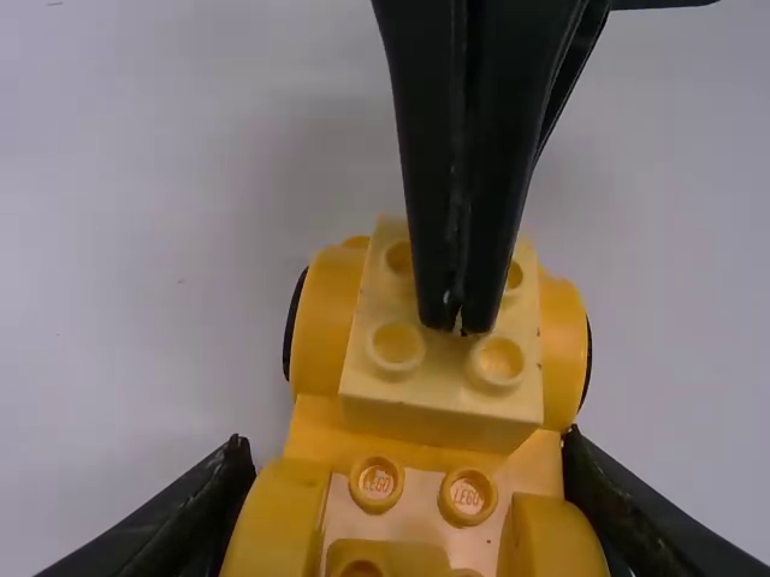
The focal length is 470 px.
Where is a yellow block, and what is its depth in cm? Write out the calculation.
Location: (421, 385)
Edges: (353, 323), (541, 352)
Apparent size = √((541 - 353)² + (352 - 323)²) = 190 px
Actual size ≈ 3.1 cm
Depth = focal length · actual size / apparent size = 470 · 3.1 / 190 = 7.7 cm
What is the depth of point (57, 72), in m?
0.17
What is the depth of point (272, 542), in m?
0.07
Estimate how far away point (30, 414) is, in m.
0.11
